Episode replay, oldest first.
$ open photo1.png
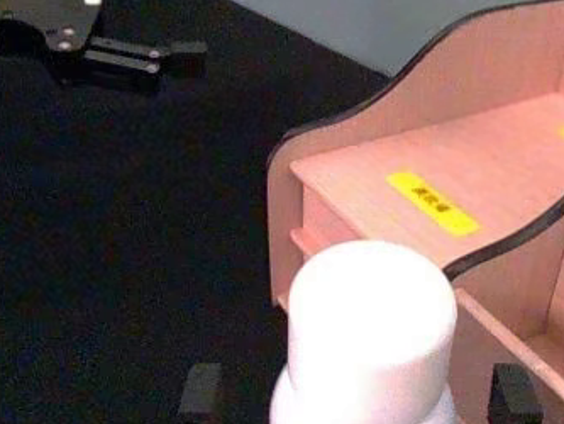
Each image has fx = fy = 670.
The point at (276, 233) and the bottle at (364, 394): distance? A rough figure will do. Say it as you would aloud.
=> eight inches
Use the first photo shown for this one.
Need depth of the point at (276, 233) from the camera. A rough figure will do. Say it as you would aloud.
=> thirteen inches
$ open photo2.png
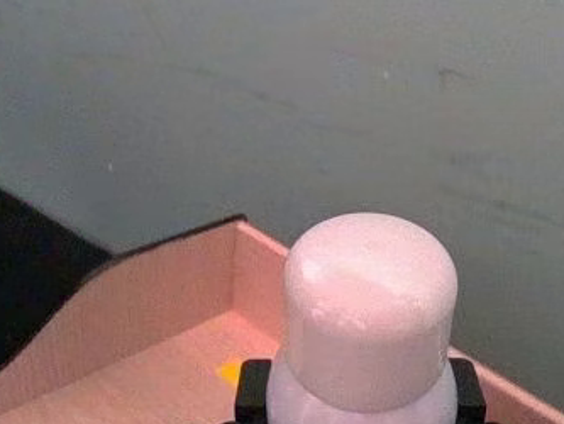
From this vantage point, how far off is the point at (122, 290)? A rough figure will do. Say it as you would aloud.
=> twelve inches
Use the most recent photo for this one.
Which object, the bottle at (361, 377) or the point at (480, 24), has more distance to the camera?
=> the point at (480, 24)
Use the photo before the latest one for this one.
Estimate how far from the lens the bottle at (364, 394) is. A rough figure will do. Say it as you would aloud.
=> five inches
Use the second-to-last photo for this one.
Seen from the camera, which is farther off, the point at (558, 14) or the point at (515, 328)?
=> the point at (558, 14)
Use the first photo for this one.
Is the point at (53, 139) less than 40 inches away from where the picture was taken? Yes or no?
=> yes
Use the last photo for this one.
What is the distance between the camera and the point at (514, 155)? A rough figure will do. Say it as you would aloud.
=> twelve inches
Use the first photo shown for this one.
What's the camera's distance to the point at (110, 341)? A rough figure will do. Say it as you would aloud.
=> thirteen inches
